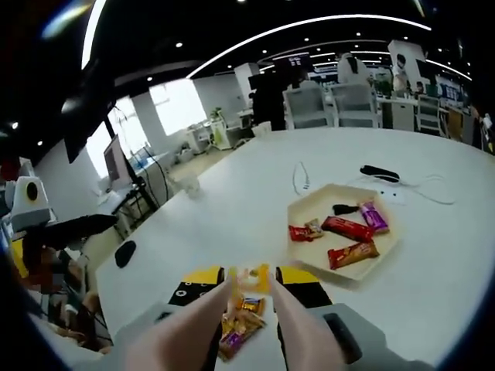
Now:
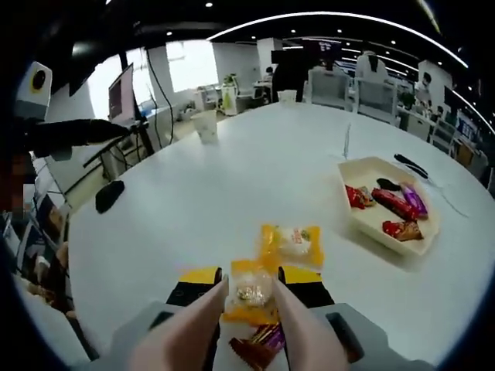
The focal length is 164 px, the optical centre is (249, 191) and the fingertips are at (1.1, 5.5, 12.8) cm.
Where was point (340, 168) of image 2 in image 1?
[288, 210]
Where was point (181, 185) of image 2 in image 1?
[176, 241]
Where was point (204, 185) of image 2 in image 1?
[191, 239]
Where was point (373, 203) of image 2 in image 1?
[322, 234]
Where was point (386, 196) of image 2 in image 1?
[335, 224]
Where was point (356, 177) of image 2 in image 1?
[310, 210]
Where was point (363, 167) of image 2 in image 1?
[318, 197]
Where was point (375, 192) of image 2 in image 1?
[326, 222]
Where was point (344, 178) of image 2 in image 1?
[290, 219]
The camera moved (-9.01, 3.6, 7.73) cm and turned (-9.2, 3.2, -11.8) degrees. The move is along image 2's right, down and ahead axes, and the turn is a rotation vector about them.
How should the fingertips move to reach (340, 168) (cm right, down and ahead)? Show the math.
Match in image 1: (288, 210)
Lens distortion: too large to triangulate
Depth by eye ≈ 23.7 cm
Right of the camera ≈ 14.9 cm
Down from the camera ≈ -3.7 cm
From the fingertips = (right, down, depth) - fingertips = (14.9, -3.7, 23.7) - (1.1, 5.5, 12.8) = (13.8, -9.2, 10.9) cm
Would the fingertips close on that exact spot? no
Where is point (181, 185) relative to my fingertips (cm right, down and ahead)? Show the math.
Match in image 1: (176, 241)
Lens distortion: too large to triangulate
Depth by eye ≈ 29.4 cm
Right of the camera ≈ -13.1 cm
Down from the camera ≈ -1.3 cm
From the fingertips = (right, down, depth) - fingertips = (-13.1, -1.3, 29.4) - (1.1, 5.5, 12.8) = (-14.2, -6.8, 16.6) cm
Would the fingertips close on that exact spot? no
